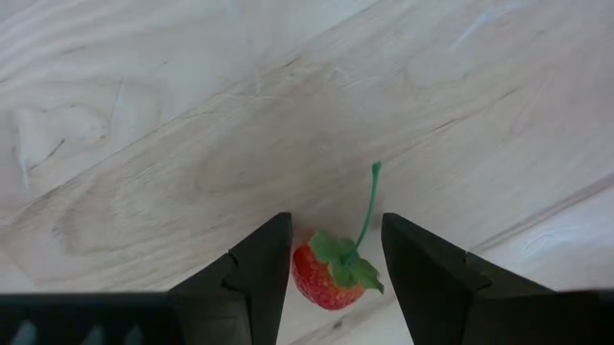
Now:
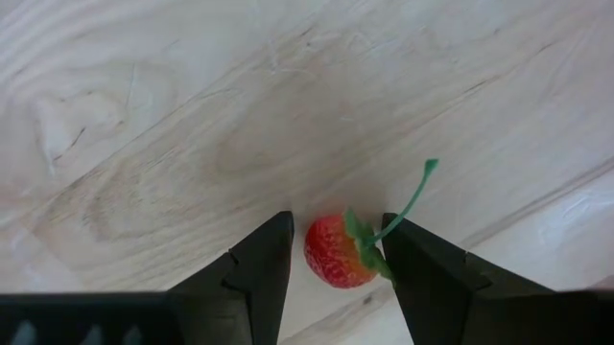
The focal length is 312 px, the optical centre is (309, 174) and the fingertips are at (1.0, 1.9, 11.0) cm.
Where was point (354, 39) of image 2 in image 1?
[334, 73]
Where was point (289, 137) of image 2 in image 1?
[269, 160]
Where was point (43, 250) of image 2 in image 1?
[8, 261]
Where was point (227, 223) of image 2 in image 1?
[203, 241]
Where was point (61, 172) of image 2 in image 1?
[35, 182]
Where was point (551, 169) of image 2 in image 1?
[514, 203]
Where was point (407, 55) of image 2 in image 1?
[383, 91]
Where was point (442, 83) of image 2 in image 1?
[415, 119]
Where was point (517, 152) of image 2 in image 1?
[484, 186]
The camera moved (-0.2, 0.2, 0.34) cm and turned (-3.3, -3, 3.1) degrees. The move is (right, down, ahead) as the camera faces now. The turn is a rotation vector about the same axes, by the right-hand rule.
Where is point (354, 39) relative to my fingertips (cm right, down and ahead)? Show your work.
Same point in image 1: (334, 73)
Lens distortion: small
Corrected for the turn = (334, 73) rotated by (3.3, 3, -3.1) degrees = (345, 50)
Parallax in y = 50 - 39 = 11 px
Pixels from centre = 50 - 174 = -124 px
Depth = (focal length * move down - pixels from centre * move ahead) / parallax = (312 * 0.2 - (-124) * 0.34) / 11 = (62.4 - (-42.16)) / 11 = 104.56 / 11 = 9.5 cm
Right of the camera = (x - centre x) * depth / focal length = (354 - 309) * 9.5 / 312 = 1.4 cm
Down from the camera = (y - centre y) * depth / focal length = (39 - 174) * 9.5 / 312 = -4.1 cm
From the fingertips = (right, down, depth) - fingertips = (1.4, -4.1, 9.5) - (1.0, 1.9, 11.0) = (0.4, -6.0, -1.5) cm
Between the fingers? no
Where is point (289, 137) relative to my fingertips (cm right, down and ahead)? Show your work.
Same point in image 1: (269, 160)
Lens distortion: small
Corrected for the turn = (269, 160) rotated by (3.3, 3, -3.1) degrees = (284, 144)
Parallax in y = 144 - 137 = 7 px, too small to triangulate
Depth by eye: about 9.9 cm
Right of the camera = (x - centre x) * depth / focal length = (289 - 309) * 9.9 / 312 = -0.6 cm
Down from the camera = (y - centre y) * depth / focal length = (137 - 174) * 9.9 / 312 = -1.2 cm
From the fingertips = (right, down, depth) - fingertips = (-0.6, -1.2, 9.9) - (1.0, 1.9, 11.0) = (-1.6, -3.1, -1.1) cm
Between the fingers? no
